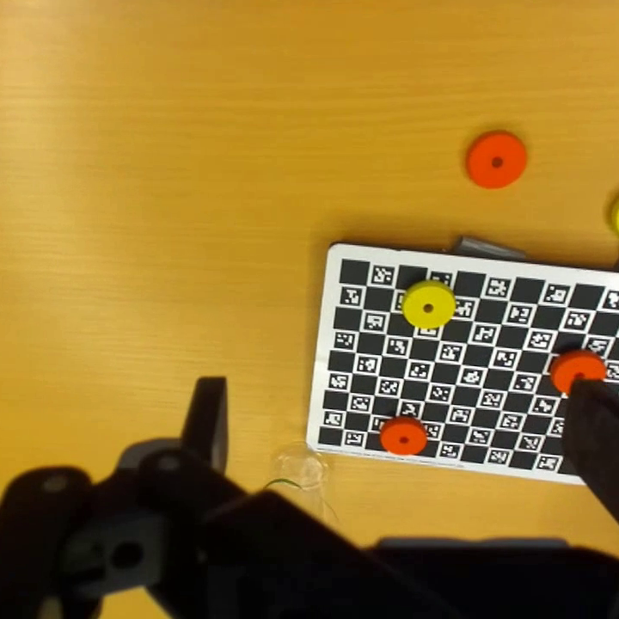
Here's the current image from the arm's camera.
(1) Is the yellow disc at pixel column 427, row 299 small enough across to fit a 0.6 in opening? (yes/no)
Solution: no
